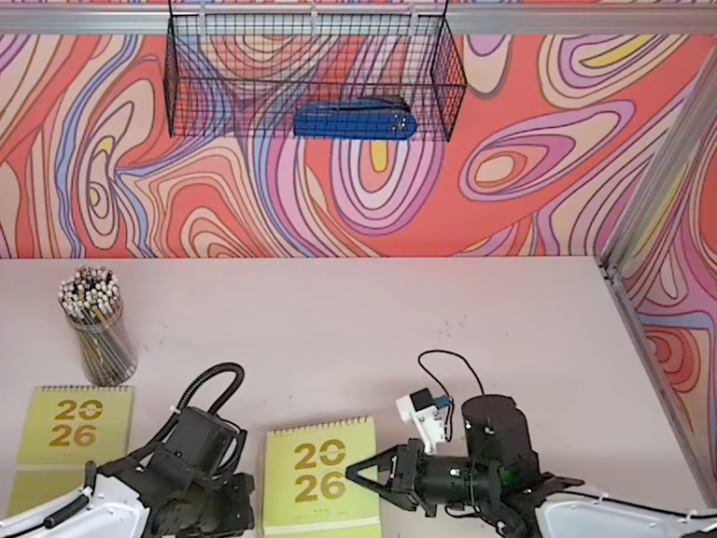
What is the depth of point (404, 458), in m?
0.813
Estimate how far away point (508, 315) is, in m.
1.154
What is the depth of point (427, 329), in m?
1.139
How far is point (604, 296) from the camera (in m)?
1.196
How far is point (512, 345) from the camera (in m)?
1.121
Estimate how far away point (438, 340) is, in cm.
113.1
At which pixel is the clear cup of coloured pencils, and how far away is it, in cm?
(91, 301), 92.8 cm
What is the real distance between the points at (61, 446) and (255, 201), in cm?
51.4
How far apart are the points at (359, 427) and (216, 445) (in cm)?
24.3
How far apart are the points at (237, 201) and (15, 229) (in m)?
0.396
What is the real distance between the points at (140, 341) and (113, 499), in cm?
55.2
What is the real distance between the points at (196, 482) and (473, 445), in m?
0.305
